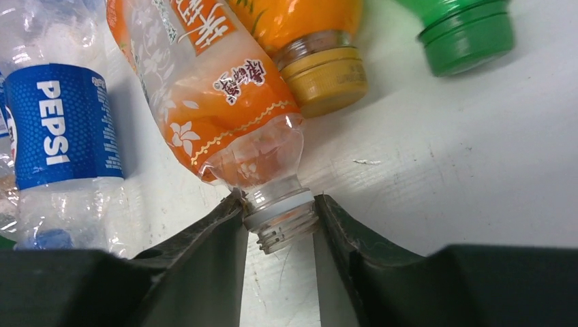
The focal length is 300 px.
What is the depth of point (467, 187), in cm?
12.6
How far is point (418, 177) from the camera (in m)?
0.135
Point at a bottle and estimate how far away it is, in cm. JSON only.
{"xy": [304, 30], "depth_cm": 11.8}
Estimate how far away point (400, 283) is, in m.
0.045
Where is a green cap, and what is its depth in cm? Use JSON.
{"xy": [468, 37], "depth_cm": 10.9}
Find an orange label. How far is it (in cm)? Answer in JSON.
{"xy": [207, 25], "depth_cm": 12.3}
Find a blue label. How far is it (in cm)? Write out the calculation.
Position in the image: (58, 119)
Edge pixels: (51, 64), (69, 179)
Size in pixels = √((69 - 51)² + (179 - 64)²) = 116 px
True size ≈ 7.4 cm
Depth = focal length · true size / size in pixels = 300 · 7.4 / 116 = 19.1 cm
